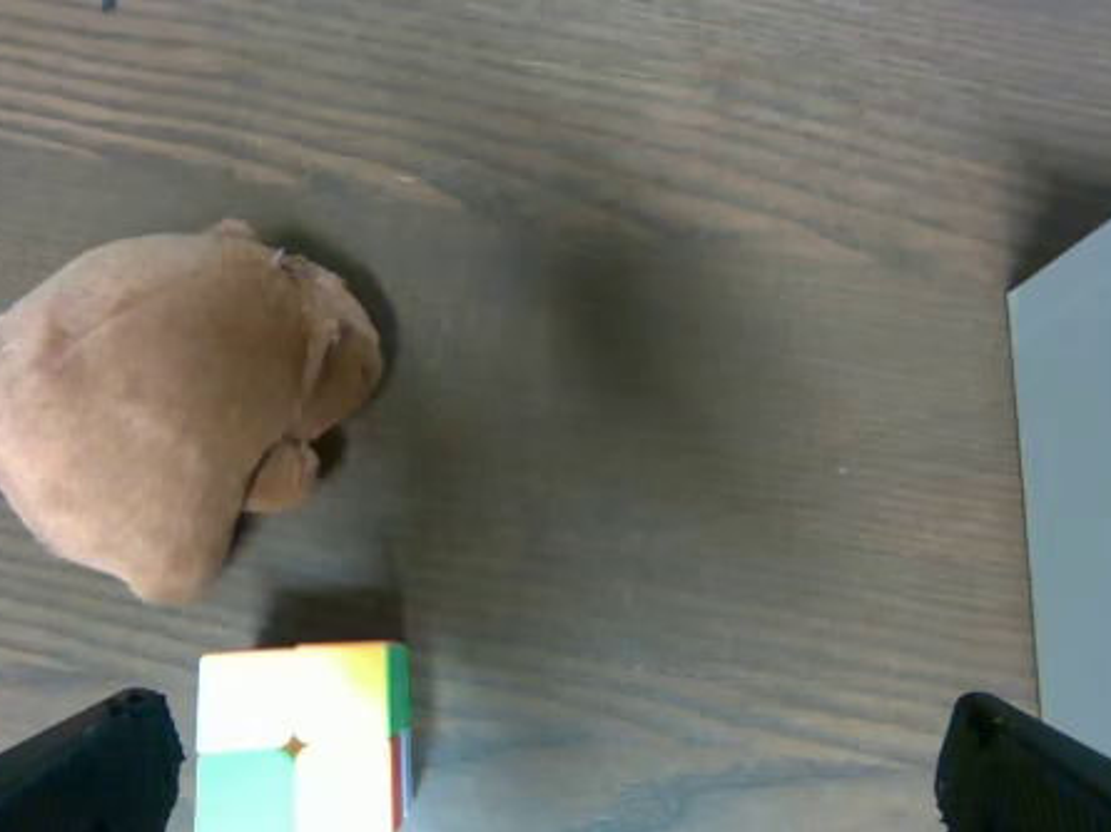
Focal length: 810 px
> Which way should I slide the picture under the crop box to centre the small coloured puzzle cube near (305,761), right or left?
right
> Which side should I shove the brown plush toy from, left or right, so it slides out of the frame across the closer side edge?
right
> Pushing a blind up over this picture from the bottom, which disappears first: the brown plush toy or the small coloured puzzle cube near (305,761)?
the small coloured puzzle cube
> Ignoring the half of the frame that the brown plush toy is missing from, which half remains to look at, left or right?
left
